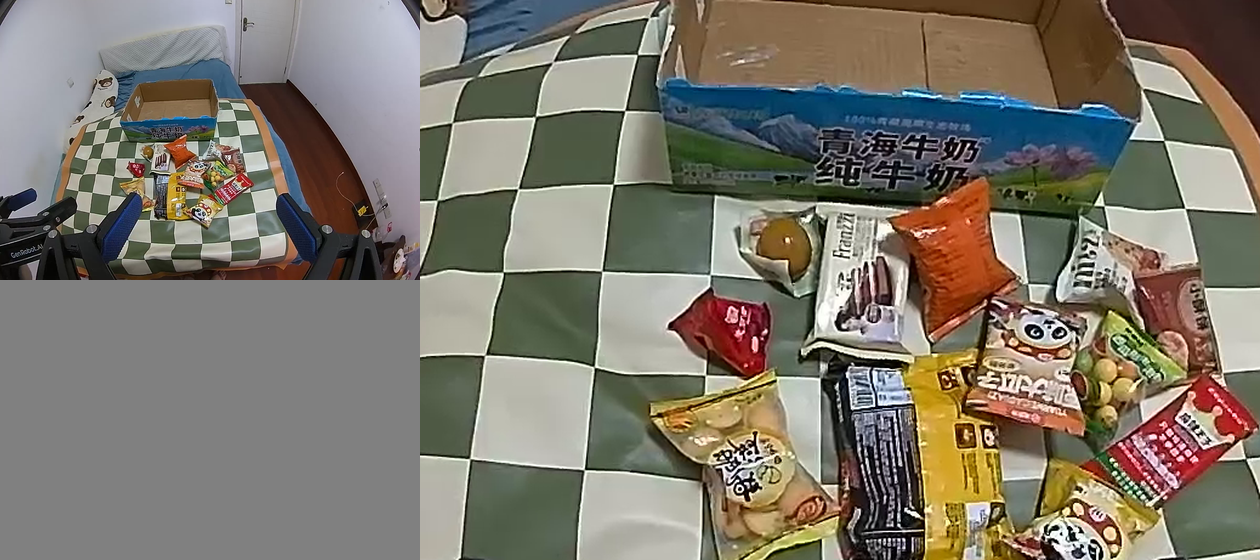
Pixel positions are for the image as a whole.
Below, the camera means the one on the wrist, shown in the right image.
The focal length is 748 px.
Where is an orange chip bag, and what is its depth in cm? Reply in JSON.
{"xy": [956, 257], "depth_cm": 46.7}
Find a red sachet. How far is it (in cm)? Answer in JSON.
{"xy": [725, 330], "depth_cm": 46.1}
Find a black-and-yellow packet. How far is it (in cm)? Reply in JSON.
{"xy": [919, 478], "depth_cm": 42.1}
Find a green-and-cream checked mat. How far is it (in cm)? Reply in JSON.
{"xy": [524, 296], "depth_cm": 46.3}
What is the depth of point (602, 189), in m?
0.50
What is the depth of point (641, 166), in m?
0.50
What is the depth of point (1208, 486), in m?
0.42
